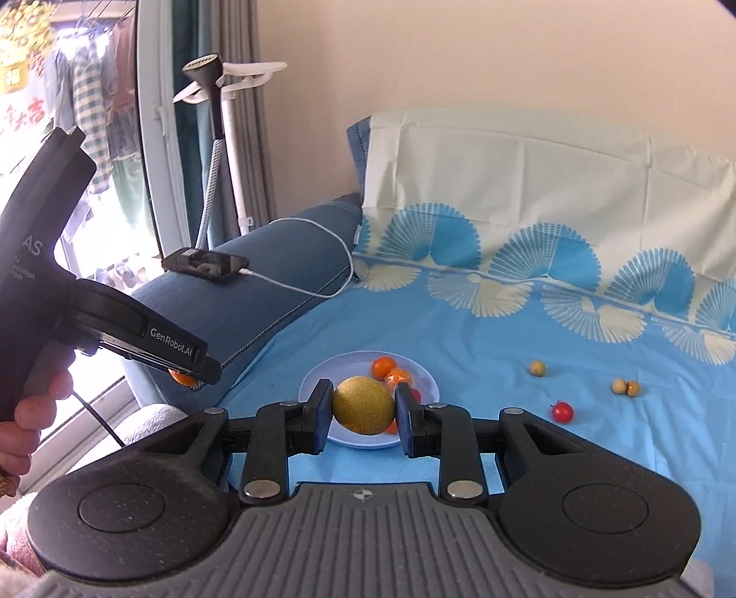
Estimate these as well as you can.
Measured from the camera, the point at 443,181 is 77.5 centimeters away.
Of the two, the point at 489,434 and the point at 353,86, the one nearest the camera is the point at 489,434.
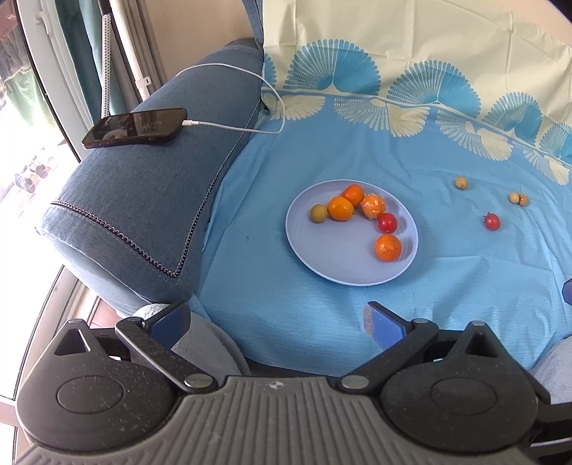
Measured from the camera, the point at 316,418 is 4.6 centimeters away.
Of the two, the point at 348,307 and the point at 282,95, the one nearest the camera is the point at 348,307.
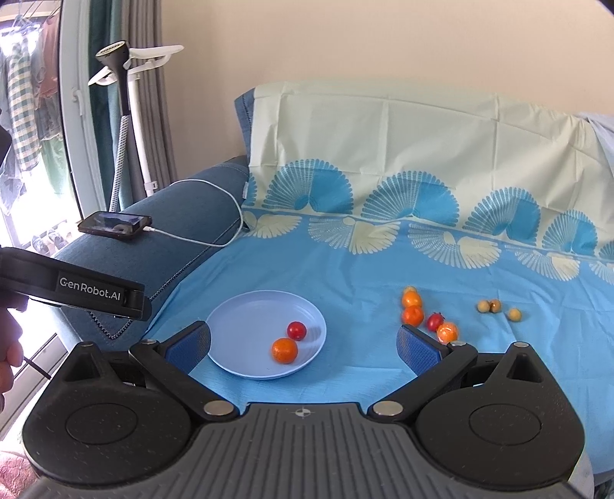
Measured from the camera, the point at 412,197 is 73.1 centimeters away.
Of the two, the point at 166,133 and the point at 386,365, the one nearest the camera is the point at 386,365.
